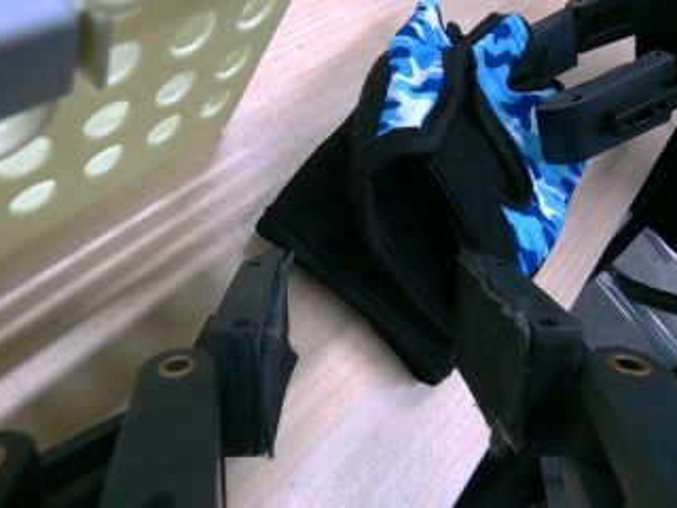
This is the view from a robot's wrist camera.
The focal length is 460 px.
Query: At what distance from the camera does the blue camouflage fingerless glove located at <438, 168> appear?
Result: 0.130m
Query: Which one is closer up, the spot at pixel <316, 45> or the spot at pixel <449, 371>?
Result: the spot at pixel <449, 371>
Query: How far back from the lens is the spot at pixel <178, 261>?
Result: 0.118m
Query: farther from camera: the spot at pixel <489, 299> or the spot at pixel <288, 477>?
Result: the spot at pixel <288, 477>
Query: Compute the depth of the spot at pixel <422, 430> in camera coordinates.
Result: 0.133m
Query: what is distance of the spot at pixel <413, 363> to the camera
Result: 0.135m
